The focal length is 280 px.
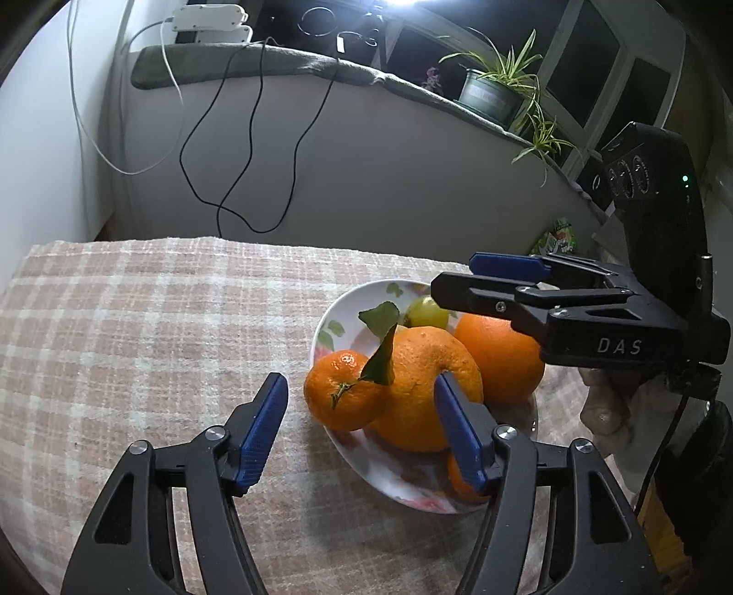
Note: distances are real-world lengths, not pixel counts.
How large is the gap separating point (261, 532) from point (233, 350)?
117 millimetres

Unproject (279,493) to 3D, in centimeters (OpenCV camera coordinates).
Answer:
(-4.5, 10.3, 12.5)

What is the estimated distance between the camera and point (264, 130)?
1.239 feet

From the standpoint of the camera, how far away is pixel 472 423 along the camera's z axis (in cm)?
7.8

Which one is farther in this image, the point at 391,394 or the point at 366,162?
the point at 366,162

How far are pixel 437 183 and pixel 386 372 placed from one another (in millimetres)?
558

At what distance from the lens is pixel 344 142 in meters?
0.445

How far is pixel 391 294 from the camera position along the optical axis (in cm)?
22.0

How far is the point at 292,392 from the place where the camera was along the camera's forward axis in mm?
170

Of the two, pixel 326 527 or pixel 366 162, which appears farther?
pixel 366 162

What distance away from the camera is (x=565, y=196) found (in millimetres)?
679

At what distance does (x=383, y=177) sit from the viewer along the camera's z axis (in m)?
0.525

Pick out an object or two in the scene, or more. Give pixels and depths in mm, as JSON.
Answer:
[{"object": "leafy mandarin", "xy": [340, 388], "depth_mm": 110}, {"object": "white flowered bowl", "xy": [334, 316], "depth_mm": 183}, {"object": "potted plant", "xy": [493, 92], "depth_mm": 454}, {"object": "plaid cloth", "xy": [137, 320], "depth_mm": 156}]

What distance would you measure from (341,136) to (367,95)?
0.090 m

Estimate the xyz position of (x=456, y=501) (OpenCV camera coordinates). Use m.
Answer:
(0.051, 0.107, 0.120)

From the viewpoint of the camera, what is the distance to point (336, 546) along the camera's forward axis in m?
0.110

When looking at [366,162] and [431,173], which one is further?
[431,173]

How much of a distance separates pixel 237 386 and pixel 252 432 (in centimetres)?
9.6
